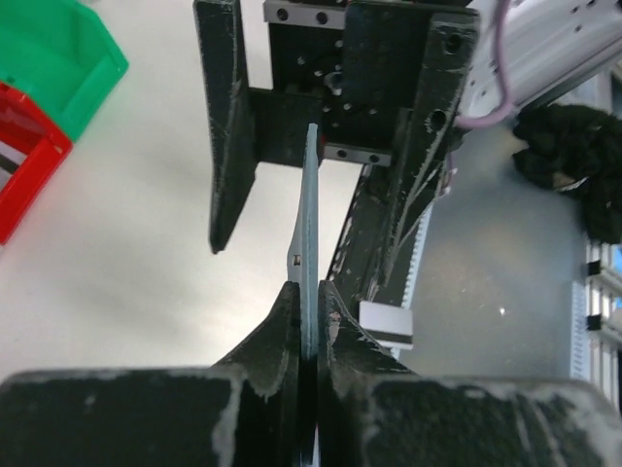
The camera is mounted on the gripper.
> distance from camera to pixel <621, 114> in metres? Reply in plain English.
1.188m from the camera.
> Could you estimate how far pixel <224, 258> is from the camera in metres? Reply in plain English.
I'd estimate 0.489m.
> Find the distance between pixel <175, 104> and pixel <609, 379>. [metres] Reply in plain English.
That's roughly 0.838m.
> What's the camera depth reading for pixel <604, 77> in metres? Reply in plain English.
Depth: 1.099m.
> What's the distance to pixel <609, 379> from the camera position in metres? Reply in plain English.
Its depth is about 0.729m.
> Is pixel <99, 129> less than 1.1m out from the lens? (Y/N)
Y
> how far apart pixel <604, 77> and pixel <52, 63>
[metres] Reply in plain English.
About 1.262m apart.
